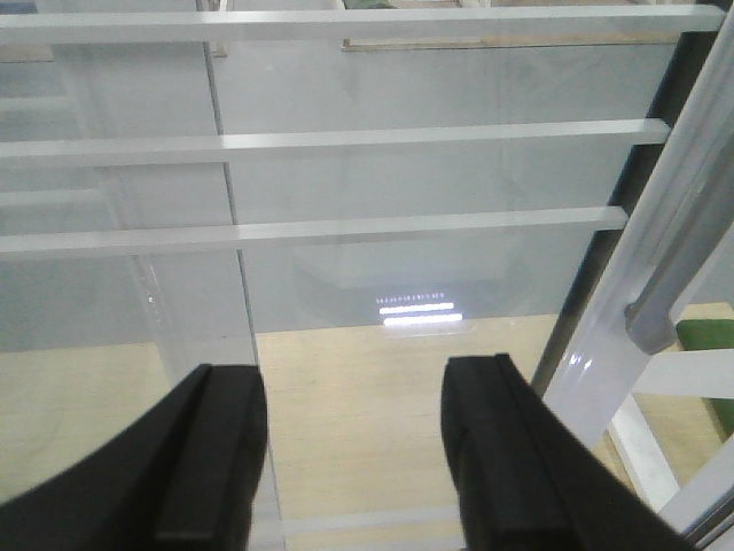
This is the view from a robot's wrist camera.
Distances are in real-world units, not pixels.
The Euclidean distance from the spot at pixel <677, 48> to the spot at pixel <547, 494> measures thirty-three centimetres.
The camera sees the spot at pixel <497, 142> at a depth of thirty-five centimetres.
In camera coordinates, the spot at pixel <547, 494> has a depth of eight centimetres.
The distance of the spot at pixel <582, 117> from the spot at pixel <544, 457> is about twenty-eight centimetres.
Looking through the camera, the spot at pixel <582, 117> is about thirty-three centimetres away.
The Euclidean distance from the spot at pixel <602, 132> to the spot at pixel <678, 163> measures six centimetres.
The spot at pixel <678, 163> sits thirty-five centimetres from the camera.
